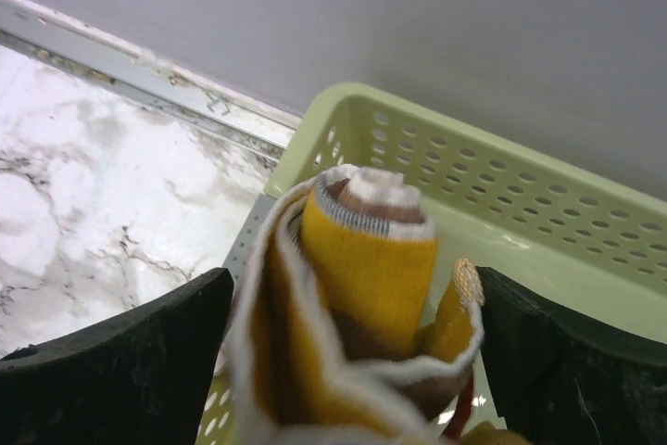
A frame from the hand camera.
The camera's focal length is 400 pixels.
Query: Left of the end effector or right of it, where's the pale green plastic basket located at column 642, row 264?
(a) left
(b) right
Result: (b) right
Query: how far away is the pale green plastic basket located at column 642, row 264 from the camera in this shot
(a) 21.4 centimetres
(b) 9.9 centimetres
(c) 14.5 centimetres
(d) 6.7 centimetres
Result: (a) 21.4 centimetres
